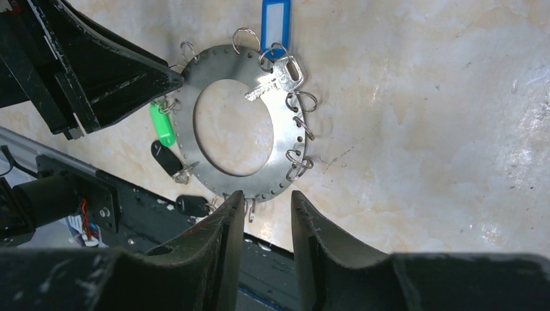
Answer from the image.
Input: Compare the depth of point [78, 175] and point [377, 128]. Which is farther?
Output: point [78, 175]
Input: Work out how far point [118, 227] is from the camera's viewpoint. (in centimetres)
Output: 37.8 centimetres
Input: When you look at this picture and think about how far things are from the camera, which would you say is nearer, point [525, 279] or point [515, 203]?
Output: point [525, 279]
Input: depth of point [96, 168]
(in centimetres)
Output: 38.5 centimetres
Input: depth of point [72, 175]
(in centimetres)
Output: 39.4 centimetres
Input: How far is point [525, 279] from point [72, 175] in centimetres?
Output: 48.0 centimetres
